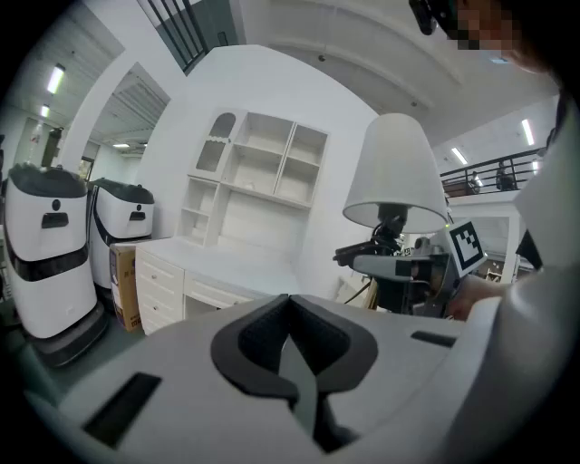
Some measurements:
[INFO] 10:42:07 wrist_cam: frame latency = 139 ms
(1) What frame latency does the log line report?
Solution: 139 ms
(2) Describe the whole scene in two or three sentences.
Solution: A fisheye view shows a bright indoor space with a white desk and hutch against a white wall, and two white and black robot-like machines standing to the left. On the right are a pale lampshade, some dark mechanical equipment and a black-and-white square marker. A dark two-jawed gripper is in the foreground, and part of a person can be seen at the upper right.
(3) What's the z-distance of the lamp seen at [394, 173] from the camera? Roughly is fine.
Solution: In camera coordinates, the lamp seen at [394, 173] has a depth of 0.13 m.
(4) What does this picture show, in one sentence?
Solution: It shows a wide-angle view from a gripper of an indoor room with white furniture, a lampshade and robot-like machines.
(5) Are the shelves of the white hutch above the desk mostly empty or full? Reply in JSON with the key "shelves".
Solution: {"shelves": "mostly empty"}
